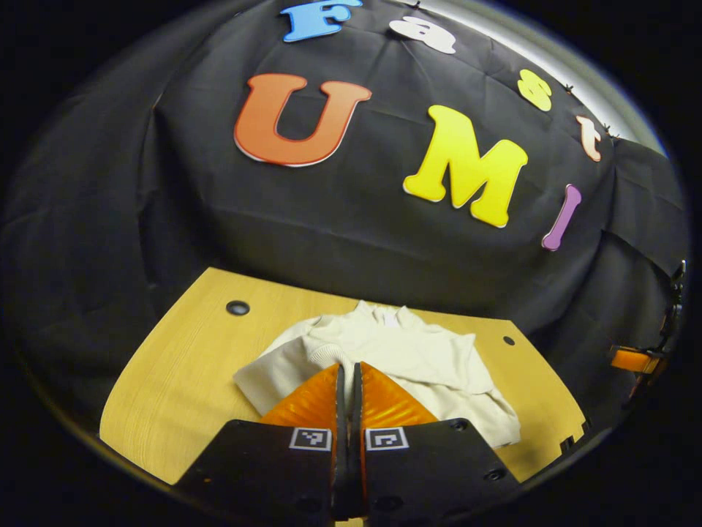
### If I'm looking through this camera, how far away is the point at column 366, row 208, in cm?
52.8

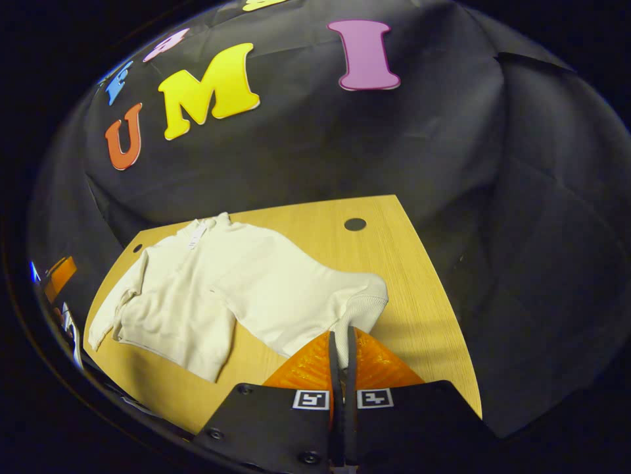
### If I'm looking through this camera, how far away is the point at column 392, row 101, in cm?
43.2

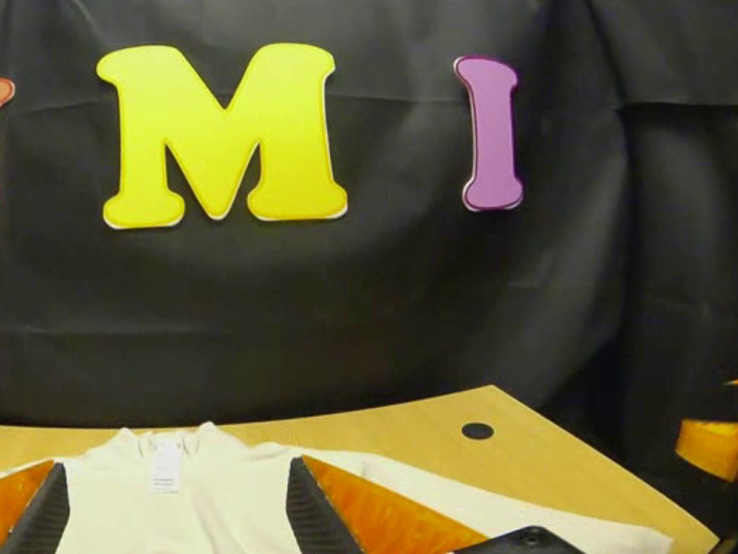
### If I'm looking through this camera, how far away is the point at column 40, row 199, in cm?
47.7

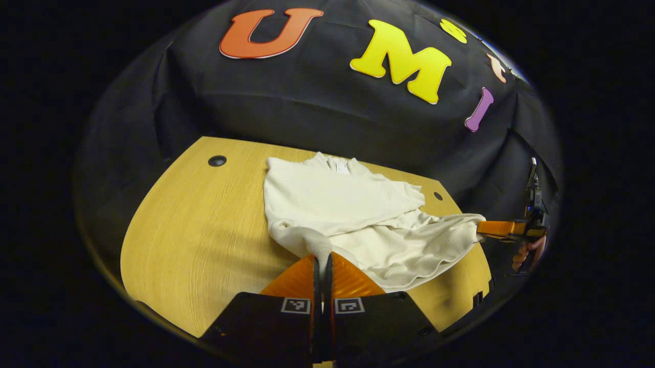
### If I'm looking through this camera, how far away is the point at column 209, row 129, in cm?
43.0

